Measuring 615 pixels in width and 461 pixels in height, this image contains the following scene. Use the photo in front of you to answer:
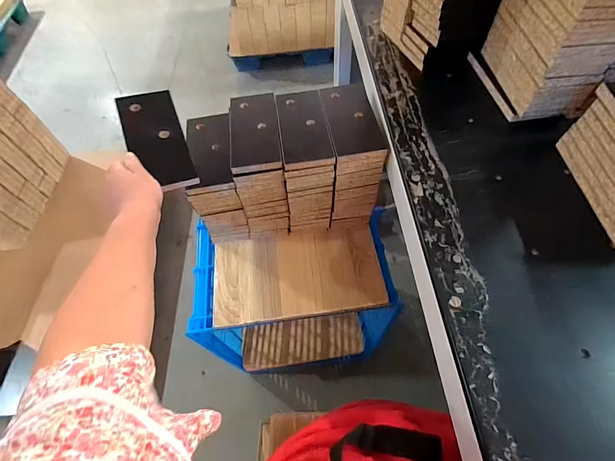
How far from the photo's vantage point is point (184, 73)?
2.49 meters

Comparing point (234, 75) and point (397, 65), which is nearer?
point (397, 65)

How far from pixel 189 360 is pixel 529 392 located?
1191 millimetres

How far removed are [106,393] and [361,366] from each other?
1097 millimetres

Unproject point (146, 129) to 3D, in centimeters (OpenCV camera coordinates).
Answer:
(-27.5, -17.3, 55.4)

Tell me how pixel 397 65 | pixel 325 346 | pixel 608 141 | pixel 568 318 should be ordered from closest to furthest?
pixel 568 318 → pixel 608 141 → pixel 397 65 → pixel 325 346

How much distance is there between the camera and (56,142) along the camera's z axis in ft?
5.70

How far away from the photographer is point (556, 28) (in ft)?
1.46

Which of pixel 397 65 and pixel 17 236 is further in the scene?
pixel 17 236

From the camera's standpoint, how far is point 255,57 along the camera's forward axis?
2.34m

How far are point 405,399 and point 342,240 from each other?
27.44 inches

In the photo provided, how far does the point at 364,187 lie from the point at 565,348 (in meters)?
0.39

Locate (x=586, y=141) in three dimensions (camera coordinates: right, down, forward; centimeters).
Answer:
(40.1, -12.8, 47.0)

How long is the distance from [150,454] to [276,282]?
53.4 cm

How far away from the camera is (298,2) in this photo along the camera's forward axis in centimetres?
201.6

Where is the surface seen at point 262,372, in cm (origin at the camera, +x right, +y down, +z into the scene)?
(-17.2, 54.7, 124.8)

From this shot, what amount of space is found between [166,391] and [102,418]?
1.22 metres

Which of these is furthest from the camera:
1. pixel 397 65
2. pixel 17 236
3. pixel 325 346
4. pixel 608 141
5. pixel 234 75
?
pixel 234 75

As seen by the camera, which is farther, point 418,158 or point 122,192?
point 418,158

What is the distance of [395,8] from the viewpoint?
66.9 centimetres

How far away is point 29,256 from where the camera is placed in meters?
1.55

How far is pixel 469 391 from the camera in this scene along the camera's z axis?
14.08 inches

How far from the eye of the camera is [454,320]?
0.40 meters
